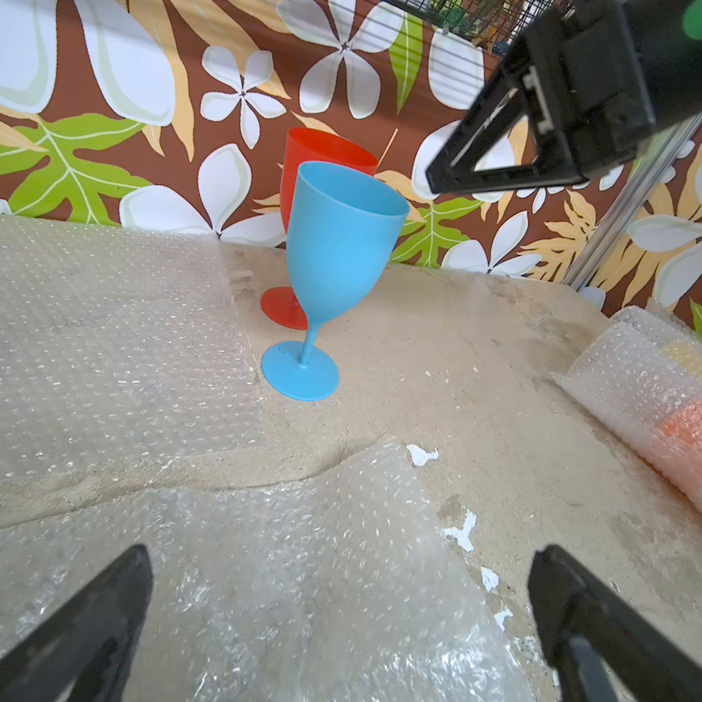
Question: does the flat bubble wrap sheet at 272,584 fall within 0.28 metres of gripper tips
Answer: Yes

